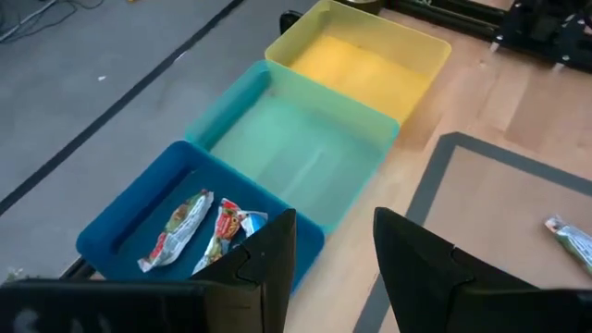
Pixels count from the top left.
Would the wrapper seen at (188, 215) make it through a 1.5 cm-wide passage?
no
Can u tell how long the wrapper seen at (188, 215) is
12.3 cm
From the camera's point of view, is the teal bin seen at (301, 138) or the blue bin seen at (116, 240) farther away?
the teal bin
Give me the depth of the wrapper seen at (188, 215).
40.8 cm
